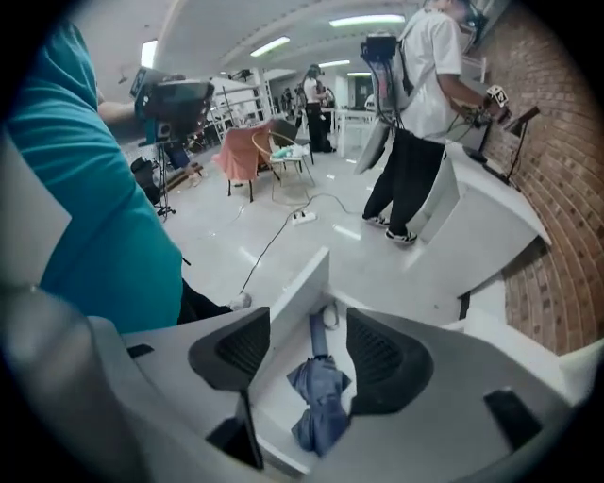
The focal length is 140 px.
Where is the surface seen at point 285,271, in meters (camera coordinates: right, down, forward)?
(-0.153, 0.244, 1.101)

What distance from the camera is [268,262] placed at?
3.835ft

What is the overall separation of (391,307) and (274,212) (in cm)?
140.2

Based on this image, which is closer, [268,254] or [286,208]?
[268,254]

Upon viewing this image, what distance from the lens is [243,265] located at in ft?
3.842

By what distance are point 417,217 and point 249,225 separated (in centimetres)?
177.0

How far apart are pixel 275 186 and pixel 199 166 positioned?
2978 millimetres

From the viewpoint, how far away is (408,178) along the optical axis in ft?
2.238

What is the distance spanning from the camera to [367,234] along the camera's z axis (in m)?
1.233

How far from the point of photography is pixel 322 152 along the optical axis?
2657mm

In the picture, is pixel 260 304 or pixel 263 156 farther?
pixel 263 156

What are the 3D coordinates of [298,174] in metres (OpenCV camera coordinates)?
(-0.090, -0.971, 1.969)

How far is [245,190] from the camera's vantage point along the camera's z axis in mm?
1957

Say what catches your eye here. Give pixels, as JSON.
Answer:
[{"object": "white drawer", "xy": [298, 301]}, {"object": "folded blue-grey umbrella", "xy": [318, 396]}]

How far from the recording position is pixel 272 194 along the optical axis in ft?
5.854

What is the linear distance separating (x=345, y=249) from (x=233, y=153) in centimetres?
147.9

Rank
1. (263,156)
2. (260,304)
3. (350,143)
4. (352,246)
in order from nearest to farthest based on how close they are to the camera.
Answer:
(260,304)
(352,246)
(263,156)
(350,143)

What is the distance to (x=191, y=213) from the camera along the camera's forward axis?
70.90 inches
